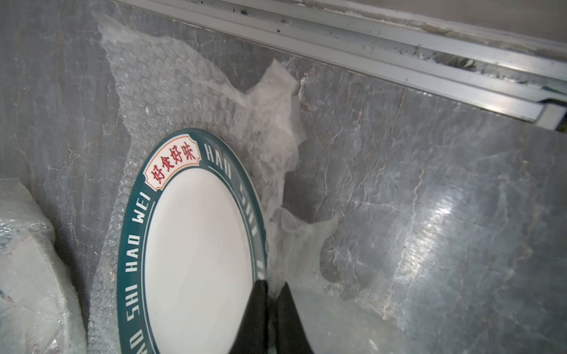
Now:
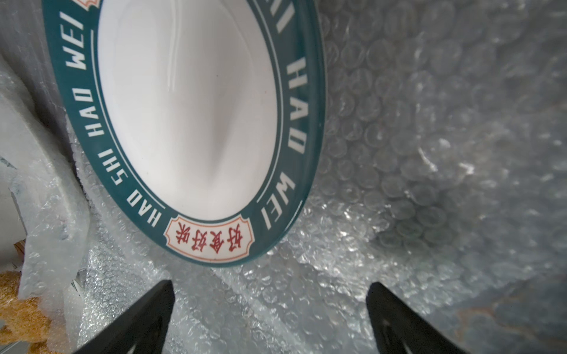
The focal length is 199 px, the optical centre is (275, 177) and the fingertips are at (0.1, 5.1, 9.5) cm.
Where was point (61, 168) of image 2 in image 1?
[72, 300]
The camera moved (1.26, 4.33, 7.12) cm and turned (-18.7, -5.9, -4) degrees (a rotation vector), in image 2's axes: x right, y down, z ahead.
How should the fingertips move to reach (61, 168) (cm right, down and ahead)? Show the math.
In image 1: (72, 300)
Lens distortion: small
With the camera's turn undone = (72, 300) rotated by (18.7, 5.9, 4) degrees = (125, 206)
Shift in x = 125 - 61 = 64 px
Pixels from centre = 125 - 275 = -150 px
Depth = (focal length * move right - pixels from centre * move ahead) / shift = (199 * 1.26 - (-150) * 7.12) / 64 = (250.74 - (-1068)) / 64 = 1318.74 / 64 = 20.6 cm
Right of the camera: about -22.3 cm
Down from the camera: about -0.9 cm
From the fingertips = (right, down, depth) - fingertips = (-22.3, -0.9, 20.6) - (0.1, 5.1, 9.5) = (-22.4, -6.0, 11.1) cm
If I closed now, would that point be between the fingertips? no
